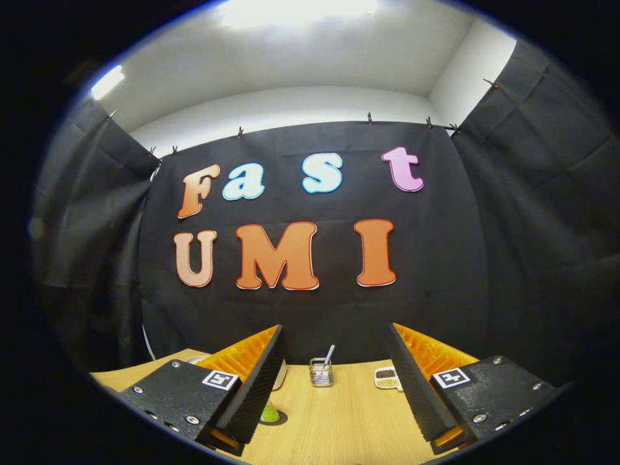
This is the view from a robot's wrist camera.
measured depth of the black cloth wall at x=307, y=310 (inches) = 27.9
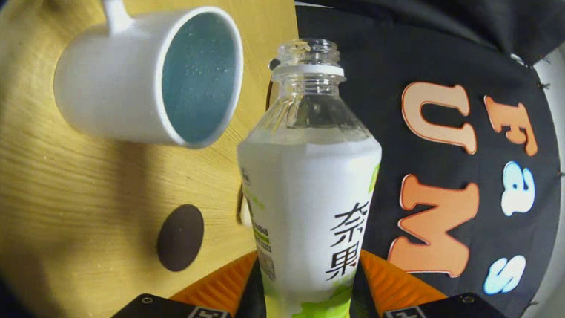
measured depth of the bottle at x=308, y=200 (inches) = 3.2
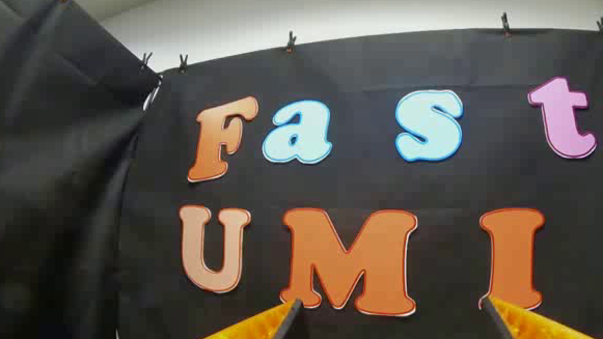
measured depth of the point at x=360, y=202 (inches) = 31.2
